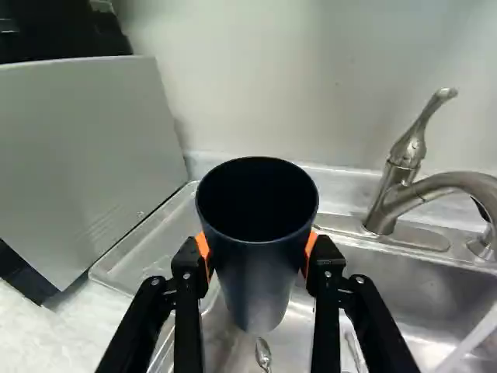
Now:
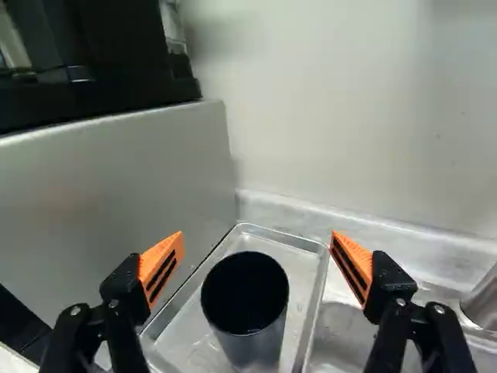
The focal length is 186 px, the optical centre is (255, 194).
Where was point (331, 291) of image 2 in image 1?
hidden
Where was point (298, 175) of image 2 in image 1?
[237, 131]
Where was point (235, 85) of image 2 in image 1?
[168, 45]
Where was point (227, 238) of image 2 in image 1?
[177, 196]
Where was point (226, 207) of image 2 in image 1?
[172, 163]
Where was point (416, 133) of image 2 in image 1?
[320, 81]
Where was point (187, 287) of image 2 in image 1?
[138, 232]
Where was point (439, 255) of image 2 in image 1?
[350, 187]
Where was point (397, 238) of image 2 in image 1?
[318, 177]
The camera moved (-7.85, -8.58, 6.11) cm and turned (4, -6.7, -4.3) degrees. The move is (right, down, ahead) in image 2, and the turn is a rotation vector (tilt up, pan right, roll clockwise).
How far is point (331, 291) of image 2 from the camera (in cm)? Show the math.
Match in image 1: hidden, so can't triangulate
Estimated depth ≈ 35.5 cm
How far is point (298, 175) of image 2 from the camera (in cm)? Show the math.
Match in image 1: (237, 131)
Lens distortion: small
Without the rotation = (237, 131) rotated by (-4, 6.7, 4.3) degrees = (263, 145)
Disparity in x = 263 - 298 = -35 px
Pixels from centre = 263 - 255 = 8 px
Depth = (focal length × move right - pixels from centre × move ahead) / disparity = (186 × (-7.85) - 8 × 6.11) / (-35) = (-1460.1 - 48.88) / (-35) = -1508.98 / (-35) = 43.1 cm
